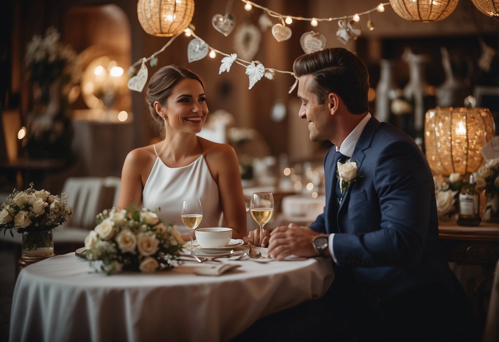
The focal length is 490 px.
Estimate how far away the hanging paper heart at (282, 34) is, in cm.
279.7
